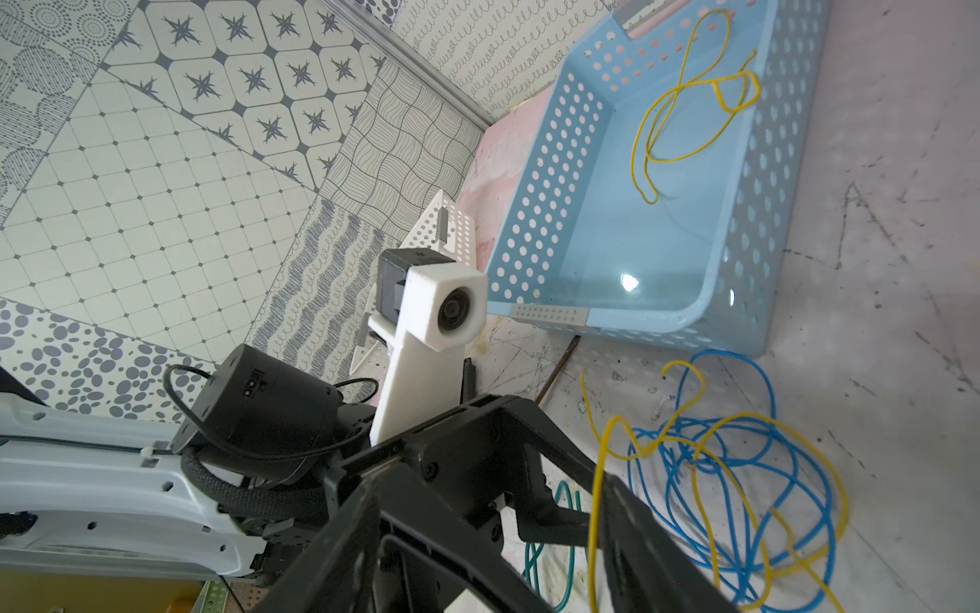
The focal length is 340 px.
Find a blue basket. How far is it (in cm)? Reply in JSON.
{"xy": [665, 273], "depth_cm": 26.4}
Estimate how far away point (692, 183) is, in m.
0.275
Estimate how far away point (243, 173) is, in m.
0.625
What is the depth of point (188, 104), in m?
0.582
